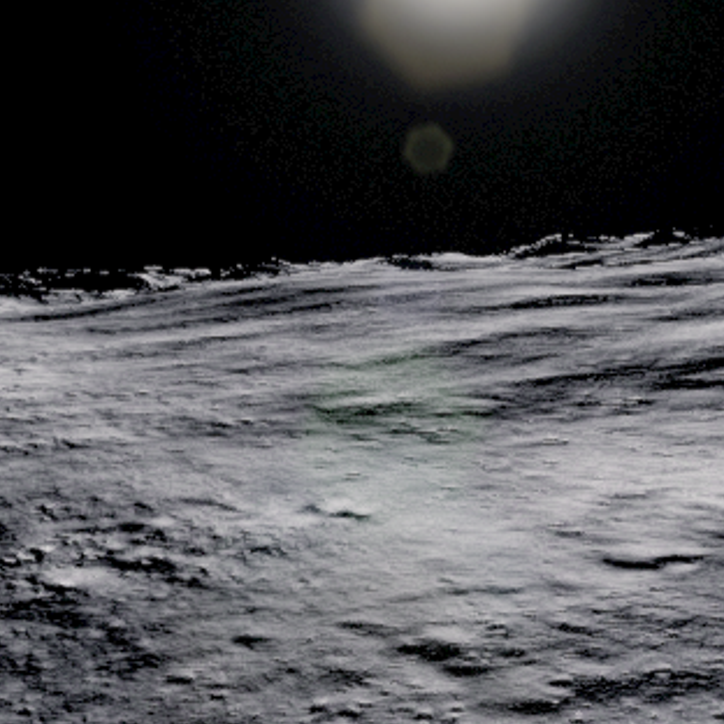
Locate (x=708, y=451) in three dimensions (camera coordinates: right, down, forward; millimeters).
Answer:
(10351, 2532, 22234)

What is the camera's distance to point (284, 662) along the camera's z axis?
46.0 ft

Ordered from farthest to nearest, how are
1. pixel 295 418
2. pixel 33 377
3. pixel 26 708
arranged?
pixel 33 377
pixel 295 418
pixel 26 708

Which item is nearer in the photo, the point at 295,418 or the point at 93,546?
the point at 93,546

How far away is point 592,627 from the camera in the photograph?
13.4m

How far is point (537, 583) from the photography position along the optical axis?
604 inches

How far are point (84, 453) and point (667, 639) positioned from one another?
22539 mm

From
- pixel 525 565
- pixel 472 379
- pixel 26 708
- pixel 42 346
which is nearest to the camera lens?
pixel 26 708

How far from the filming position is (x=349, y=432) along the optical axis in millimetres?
29549

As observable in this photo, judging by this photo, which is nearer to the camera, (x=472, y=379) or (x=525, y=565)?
(x=525, y=565)

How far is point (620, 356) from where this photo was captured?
124 feet

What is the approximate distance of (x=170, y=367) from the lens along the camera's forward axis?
5133 centimetres

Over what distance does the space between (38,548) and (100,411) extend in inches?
661

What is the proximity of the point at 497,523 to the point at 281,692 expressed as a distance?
7.41 metres

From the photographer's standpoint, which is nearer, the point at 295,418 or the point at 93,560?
the point at 93,560

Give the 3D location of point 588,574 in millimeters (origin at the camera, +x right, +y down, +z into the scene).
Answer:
(4508, 4013, 15384)

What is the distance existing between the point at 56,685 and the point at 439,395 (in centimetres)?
2249

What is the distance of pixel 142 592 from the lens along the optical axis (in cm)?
1764

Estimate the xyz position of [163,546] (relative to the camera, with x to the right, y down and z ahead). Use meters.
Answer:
(-4.79, 4.31, 20.13)

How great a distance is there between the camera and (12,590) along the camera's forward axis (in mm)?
18581

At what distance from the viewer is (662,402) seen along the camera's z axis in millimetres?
28516

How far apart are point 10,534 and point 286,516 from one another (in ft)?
24.4

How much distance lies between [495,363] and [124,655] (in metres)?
28.9
